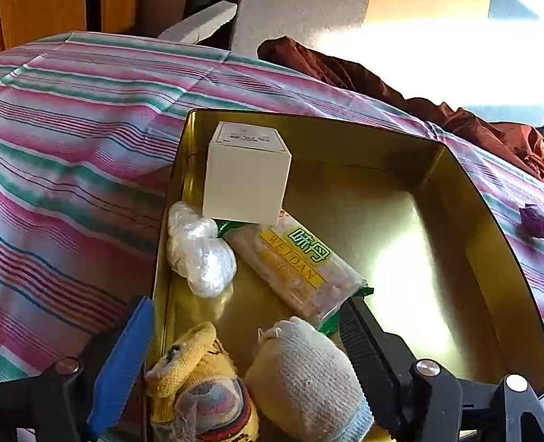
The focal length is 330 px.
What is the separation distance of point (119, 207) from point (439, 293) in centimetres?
28.0

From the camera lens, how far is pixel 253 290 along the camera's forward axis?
22.3 cm

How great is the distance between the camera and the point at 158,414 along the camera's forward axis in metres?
0.118

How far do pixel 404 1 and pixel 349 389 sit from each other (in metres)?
1.006

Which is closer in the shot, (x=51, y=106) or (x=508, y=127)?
(x=51, y=106)

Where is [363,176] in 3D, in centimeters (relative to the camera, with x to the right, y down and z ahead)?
(9.7, -4.6, 33.6)

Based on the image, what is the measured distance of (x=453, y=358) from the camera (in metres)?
0.214

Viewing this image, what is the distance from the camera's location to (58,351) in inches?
6.39

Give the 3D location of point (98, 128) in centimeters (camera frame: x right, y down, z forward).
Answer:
(-18.7, -10.1, 31.3)

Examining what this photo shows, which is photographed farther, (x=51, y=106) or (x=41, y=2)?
(x=41, y=2)

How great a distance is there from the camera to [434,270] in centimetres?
26.9

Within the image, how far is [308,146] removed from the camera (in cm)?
32.0

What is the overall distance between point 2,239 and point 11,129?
0.586 feet

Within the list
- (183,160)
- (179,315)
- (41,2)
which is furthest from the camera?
(41,2)

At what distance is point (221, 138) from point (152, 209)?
9.1cm

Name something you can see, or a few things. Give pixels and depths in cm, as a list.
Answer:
- yellow cracker packet [296,266]: 21.6 cm
- white carton [245,175]: 20.1 cm
- gold tin box [495,266]: 24.5 cm
- yellow sock [202,406]: 11.6 cm
- white sock [307,385]: 14.1 cm

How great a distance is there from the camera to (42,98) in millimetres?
342

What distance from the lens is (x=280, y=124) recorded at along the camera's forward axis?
298mm
